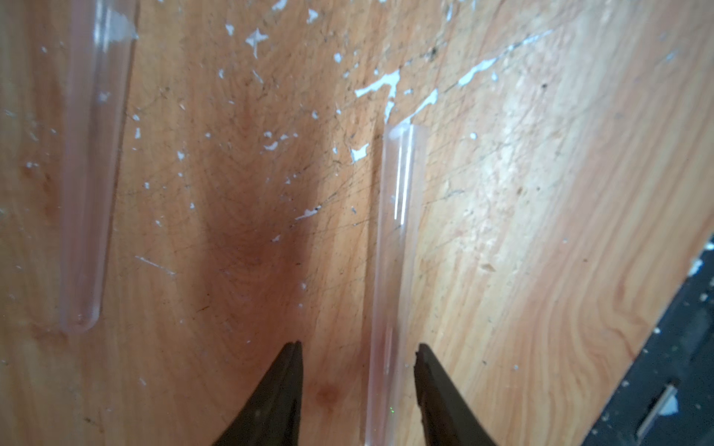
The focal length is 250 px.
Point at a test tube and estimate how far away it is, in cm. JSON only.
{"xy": [405, 138], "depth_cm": 9.1}
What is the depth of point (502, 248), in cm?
9.6
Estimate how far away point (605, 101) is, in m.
0.081
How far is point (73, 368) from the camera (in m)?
0.146
